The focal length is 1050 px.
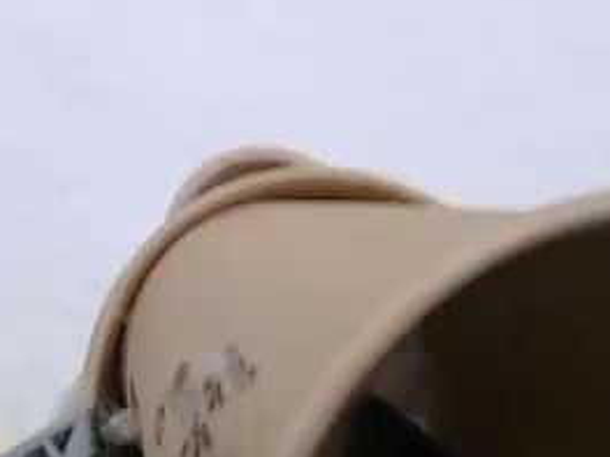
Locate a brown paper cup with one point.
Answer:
(513, 448)

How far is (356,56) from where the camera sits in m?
0.346

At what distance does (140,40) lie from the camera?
342mm

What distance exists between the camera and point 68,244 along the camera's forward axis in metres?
0.321

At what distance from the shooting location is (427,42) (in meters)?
0.349

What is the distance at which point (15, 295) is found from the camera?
316 mm

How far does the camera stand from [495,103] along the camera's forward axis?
0.346 meters

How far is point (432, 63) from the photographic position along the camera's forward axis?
0.347m

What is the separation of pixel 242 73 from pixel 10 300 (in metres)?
0.104

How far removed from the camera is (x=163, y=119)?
335 mm

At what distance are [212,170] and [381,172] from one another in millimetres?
53

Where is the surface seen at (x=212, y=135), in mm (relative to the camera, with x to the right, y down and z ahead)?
(-29, -29, 334)

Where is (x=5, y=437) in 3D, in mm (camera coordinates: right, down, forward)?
(-88, 62, 303)

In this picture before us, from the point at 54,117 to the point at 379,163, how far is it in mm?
104
